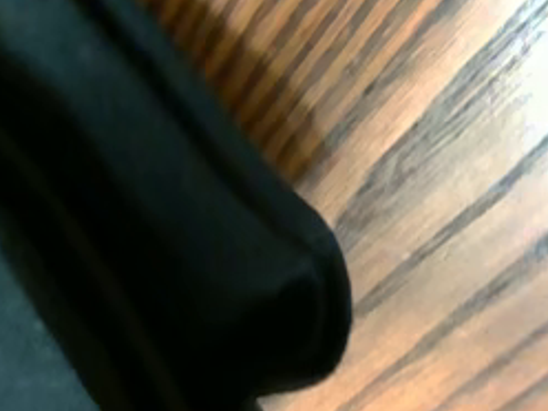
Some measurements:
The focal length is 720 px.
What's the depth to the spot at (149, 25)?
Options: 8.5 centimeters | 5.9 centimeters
8.5 centimeters
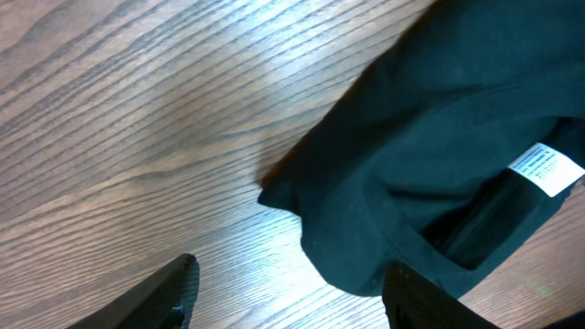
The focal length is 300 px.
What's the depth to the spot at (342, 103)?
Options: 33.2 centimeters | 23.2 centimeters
23.2 centimeters
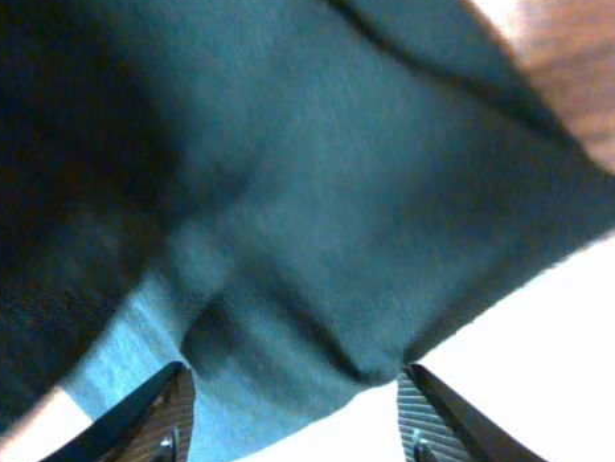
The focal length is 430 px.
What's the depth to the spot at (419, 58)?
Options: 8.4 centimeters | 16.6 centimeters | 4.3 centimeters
8.4 centimeters
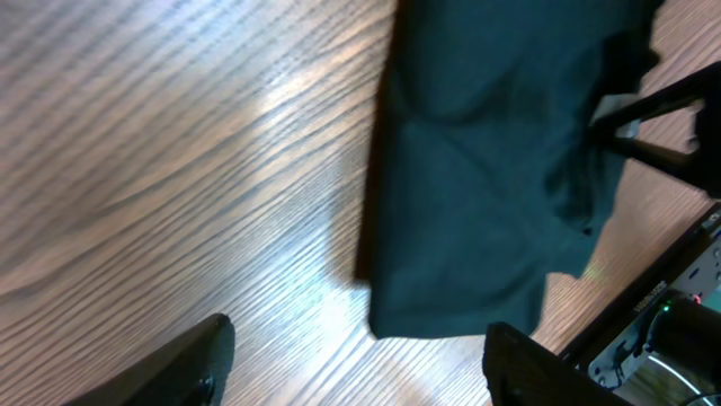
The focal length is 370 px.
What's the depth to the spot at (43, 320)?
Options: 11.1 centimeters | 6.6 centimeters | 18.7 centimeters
18.7 centimeters
